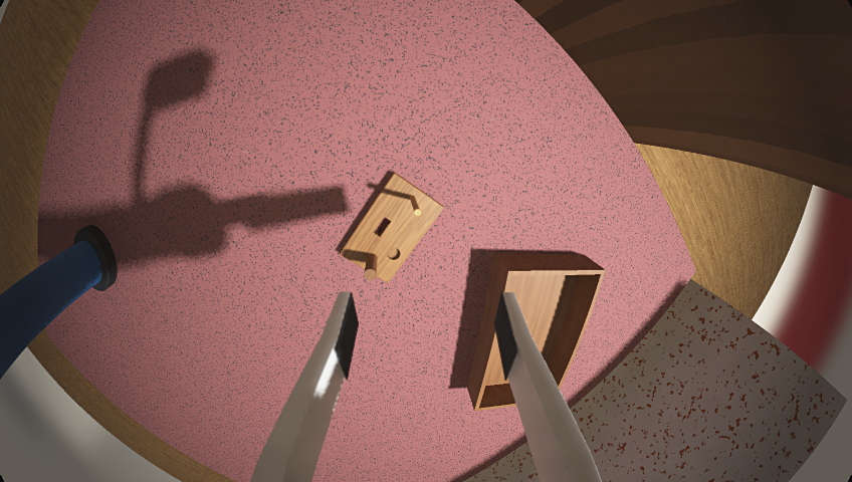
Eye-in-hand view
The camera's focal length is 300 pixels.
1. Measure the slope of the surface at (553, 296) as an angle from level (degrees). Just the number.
0
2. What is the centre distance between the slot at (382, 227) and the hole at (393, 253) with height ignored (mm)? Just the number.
28
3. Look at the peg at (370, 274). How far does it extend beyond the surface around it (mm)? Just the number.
34
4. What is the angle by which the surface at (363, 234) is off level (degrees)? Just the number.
0
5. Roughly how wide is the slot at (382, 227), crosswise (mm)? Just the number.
7
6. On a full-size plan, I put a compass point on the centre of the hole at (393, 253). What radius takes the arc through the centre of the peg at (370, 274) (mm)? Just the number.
20
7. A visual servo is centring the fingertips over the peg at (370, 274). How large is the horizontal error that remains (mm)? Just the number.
44
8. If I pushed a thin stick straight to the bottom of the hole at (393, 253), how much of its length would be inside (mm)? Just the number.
4
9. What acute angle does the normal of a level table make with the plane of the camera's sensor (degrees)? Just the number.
69
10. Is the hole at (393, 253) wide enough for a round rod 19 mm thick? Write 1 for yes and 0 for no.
0
